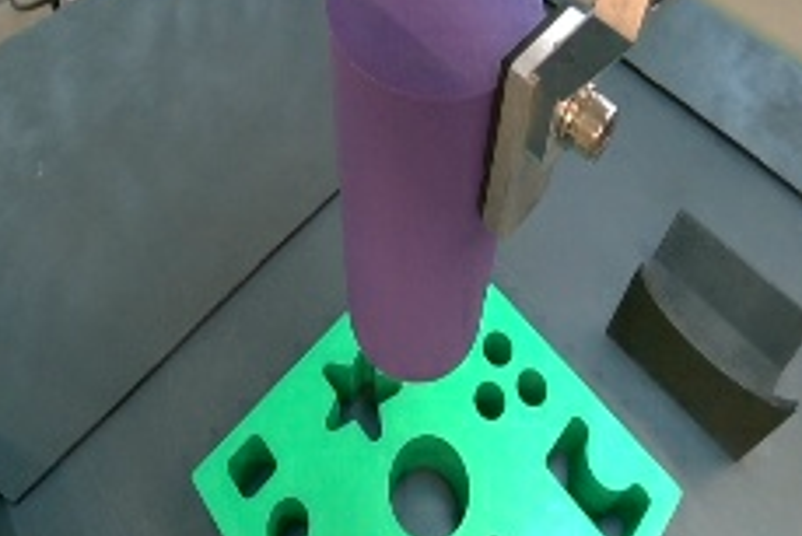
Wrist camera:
- estimated width of the fixture: 14.9 centimetres
- the fixture z-depth: 45.9 centimetres
- the fixture at pixel (712, 331) to the green block at pixel (450, 509) dist: 25.4 centimetres
